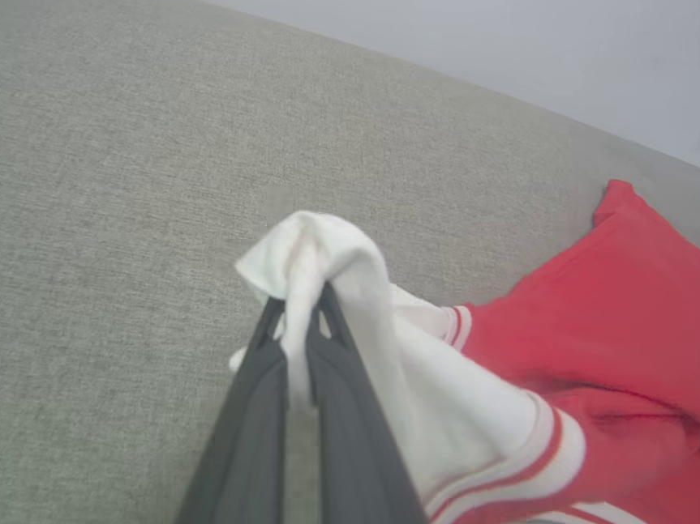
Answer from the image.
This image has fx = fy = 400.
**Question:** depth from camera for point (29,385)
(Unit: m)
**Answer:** 0.132

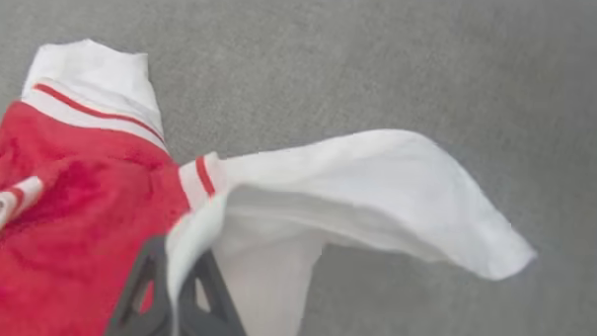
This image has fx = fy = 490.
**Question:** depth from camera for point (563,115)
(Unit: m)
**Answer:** 0.270

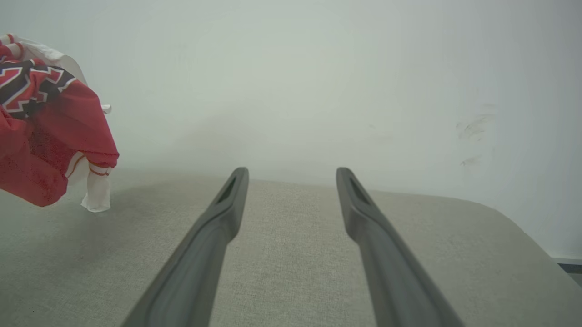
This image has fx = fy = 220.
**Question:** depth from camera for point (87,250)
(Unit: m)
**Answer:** 0.298

